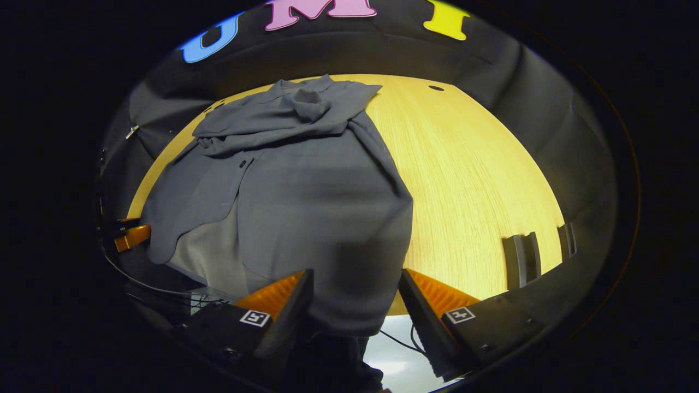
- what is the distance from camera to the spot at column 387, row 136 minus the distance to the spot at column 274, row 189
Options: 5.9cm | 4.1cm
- 5.9cm
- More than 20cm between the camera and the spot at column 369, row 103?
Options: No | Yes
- Yes
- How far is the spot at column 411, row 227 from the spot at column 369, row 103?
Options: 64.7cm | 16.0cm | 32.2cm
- 32.2cm
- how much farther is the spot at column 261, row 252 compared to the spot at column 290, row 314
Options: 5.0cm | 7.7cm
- 7.7cm
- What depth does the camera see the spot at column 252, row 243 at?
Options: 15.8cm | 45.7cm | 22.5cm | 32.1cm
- 15.8cm
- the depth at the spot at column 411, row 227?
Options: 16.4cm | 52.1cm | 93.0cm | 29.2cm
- 16.4cm
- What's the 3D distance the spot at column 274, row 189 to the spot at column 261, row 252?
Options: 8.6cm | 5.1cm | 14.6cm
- 8.6cm
